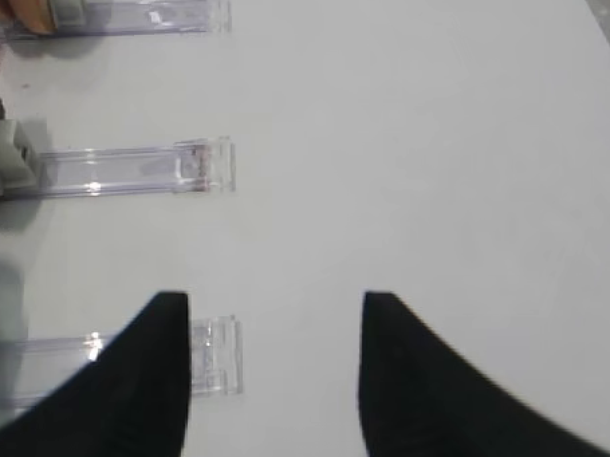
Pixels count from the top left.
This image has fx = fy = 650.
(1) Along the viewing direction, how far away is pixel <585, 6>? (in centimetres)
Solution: Roughly 51.2 centimetres
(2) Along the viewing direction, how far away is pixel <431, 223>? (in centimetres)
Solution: Roughly 39.3 centimetres
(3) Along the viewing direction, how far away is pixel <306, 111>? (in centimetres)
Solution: Roughly 43.8 centimetres
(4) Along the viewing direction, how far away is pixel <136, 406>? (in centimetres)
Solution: Roughly 8.0 centimetres
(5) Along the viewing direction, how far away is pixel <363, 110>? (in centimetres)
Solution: Roughly 44.2 centimetres
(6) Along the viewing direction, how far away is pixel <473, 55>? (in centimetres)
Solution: Roughly 47.7 centimetres
